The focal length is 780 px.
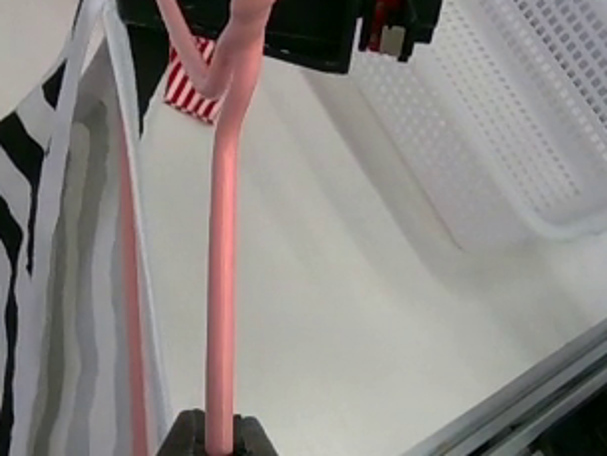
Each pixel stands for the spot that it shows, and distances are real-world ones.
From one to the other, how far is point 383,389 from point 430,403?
0.138 feet

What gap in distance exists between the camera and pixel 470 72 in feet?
2.602

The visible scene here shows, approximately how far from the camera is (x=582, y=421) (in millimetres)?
627

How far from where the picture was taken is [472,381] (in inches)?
24.23

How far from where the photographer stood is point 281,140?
2.116 feet

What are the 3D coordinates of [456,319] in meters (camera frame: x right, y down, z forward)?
(0.123, 0.075, 0.639)

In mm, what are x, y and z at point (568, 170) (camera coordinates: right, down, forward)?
(255, -54, 785)

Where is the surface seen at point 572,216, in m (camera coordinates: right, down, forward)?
(0.247, -0.009, 0.747)

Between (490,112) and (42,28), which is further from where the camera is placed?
(490,112)

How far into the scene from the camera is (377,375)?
1.894ft

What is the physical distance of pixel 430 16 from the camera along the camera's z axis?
23.9 cm

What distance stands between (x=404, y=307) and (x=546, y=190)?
8.91 inches

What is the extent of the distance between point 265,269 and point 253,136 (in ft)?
0.391

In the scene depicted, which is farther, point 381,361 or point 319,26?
point 381,361

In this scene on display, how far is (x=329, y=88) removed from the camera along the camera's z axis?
69.9 cm

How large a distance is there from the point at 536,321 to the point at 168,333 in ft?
1.089

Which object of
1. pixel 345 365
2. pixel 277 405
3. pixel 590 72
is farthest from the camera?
pixel 590 72

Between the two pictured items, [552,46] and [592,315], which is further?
[552,46]

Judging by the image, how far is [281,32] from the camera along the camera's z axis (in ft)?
0.828

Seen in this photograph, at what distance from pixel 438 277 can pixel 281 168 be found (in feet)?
0.517

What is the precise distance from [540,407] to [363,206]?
0.217m

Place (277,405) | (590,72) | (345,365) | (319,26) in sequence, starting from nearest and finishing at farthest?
(319,26) → (277,405) → (345,365) → (590,72)

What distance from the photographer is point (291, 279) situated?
0.584 metres
